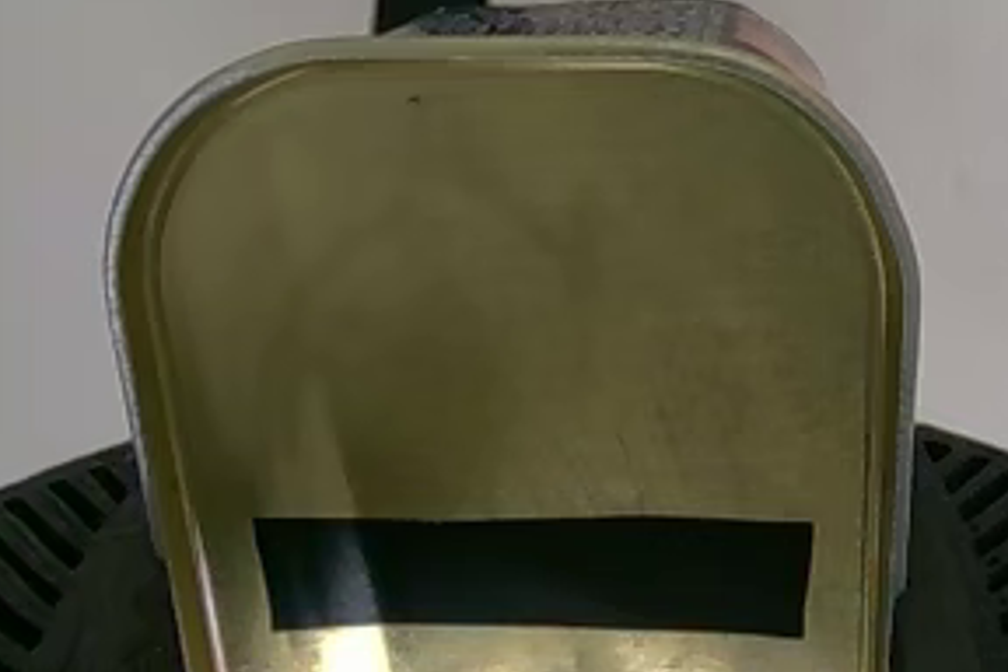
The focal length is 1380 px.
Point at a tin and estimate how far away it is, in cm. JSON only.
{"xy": [523, 292], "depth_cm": 9.5}
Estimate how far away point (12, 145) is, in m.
0.23
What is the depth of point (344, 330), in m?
0.10
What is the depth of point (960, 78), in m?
0.23
